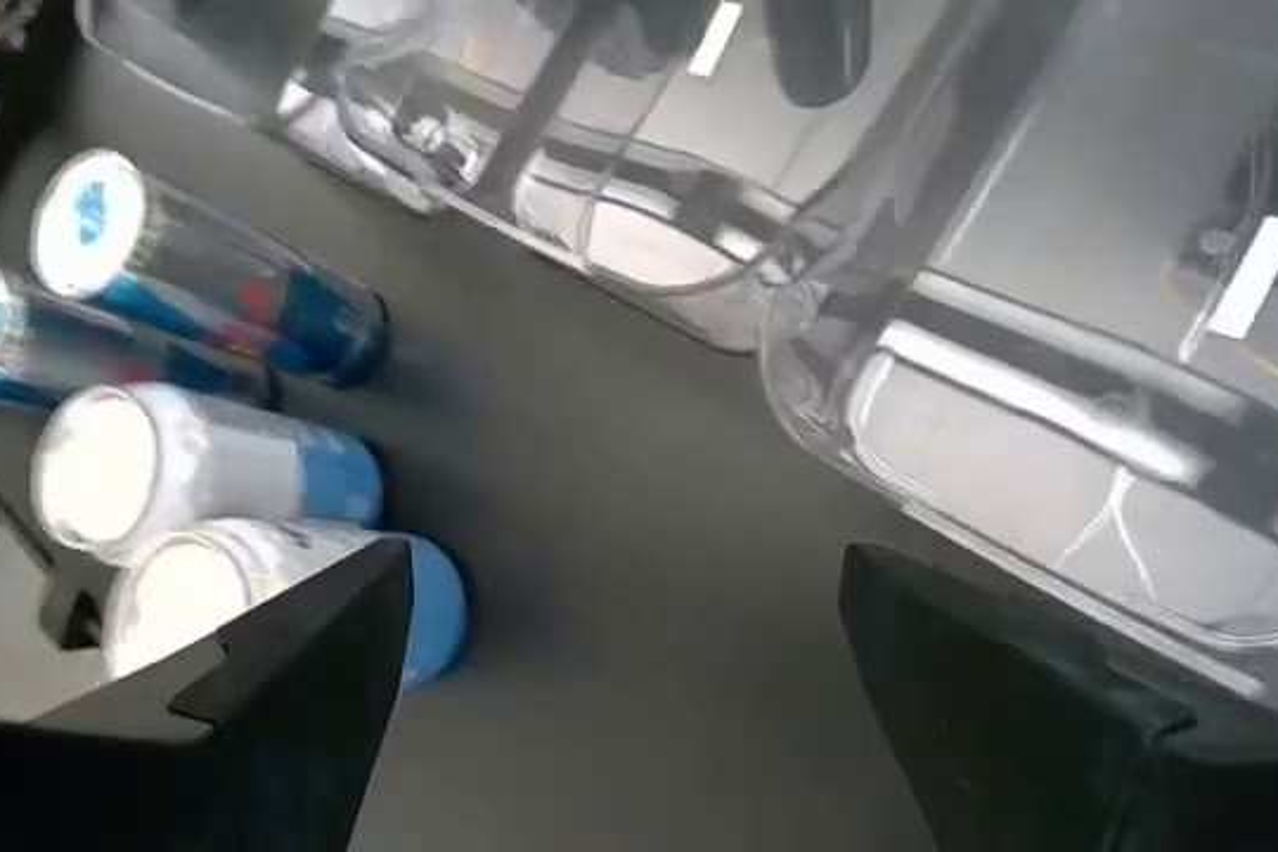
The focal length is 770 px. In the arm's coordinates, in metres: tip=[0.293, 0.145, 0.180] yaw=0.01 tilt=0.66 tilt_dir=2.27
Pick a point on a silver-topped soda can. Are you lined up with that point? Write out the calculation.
Silver-topped soda can: pixel (162, 457)
Going straight down, the gripper lands at: (813, 545)
Offset right in the image ≈ -0.190 m
Offset up in the image ≈ 0.029 m
Image right, in the arm's axes = (cos(yaw), sin(yaw)) = (cos(0.01), sin(0.01)) = (1.000, 0.010)
Image up, in the arm's axes = (-sin(yaw), cos(yaw)) = (-0.010, 1.000)
Move = offset right × image right + offset up × image up = -0.190 × (1.000, 0.010) + 0.029 × (-0.010, 1.000) = (-0.190, 0.027) m
New position = tip + move = (0.293, 0.145) + (-0.190, 0.027) = (0.103, 0.172) m
Distance to move = √((-0.190)² + 0.027²) = 0.192 m
Lined up (within 0.02 m)? 0.192 ≥ 0.02, so no
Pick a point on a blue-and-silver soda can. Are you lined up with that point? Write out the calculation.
Blue-and-silver soda can: pixel (140, 252)
Going straight down, the gripper lands at: (813, 545)
Offset right in the image ≈ -0.194 m
Offset up in the image ≈ 0.098 m
Image right, in the arm's axes = (cos(yaw), sin(yaw)) = (cos(0.01), sin(0.01)) = (1.000, 0.010)
Image up, in the arm's axes = (-sin(yaw), cos(yaw)) = (-0.010, 1.000)
Move = offset right × image right + offset up × image up = -0.194 × (1.000, 0.010) + 0.098 × (-0.010, 1.000) = (-0.195, 0.096) m
New position = tip + move = (0.293, 0.145) + (-0.195, 0.096) = (0.098, 0.241) m
Distance to move = √((-0.195)² + 0.096²) = 0.217 m
Lined up (within 0.02 m)? 0.217 ≥ 0.02, so no
